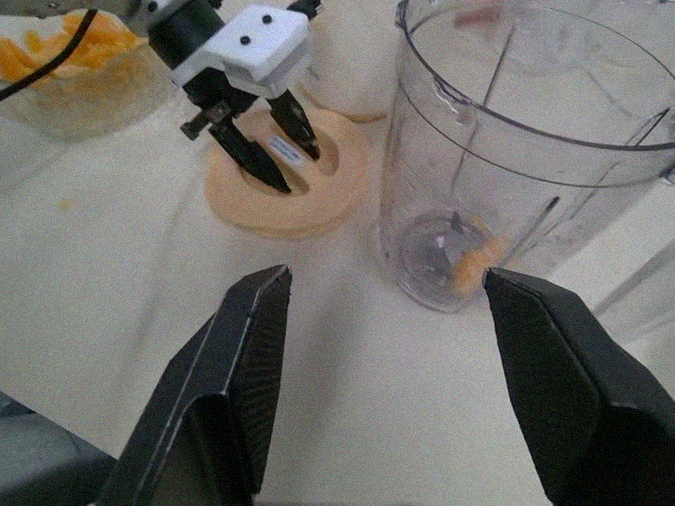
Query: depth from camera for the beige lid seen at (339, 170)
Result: 13.7 in
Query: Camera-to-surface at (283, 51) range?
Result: 8.3 in
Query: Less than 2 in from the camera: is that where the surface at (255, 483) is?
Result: no
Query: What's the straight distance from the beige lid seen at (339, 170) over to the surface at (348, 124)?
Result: 2.3 in
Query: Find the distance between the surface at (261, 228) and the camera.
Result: 12.2 in
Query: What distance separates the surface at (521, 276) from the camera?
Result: 3.4 in
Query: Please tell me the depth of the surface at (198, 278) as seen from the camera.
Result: 11.7 in
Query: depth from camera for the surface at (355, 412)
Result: 10.1 in
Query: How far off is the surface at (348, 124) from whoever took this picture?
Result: 15.0 in
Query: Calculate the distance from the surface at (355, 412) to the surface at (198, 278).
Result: 5.6 in
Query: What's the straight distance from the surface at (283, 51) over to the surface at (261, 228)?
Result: 5.2 in
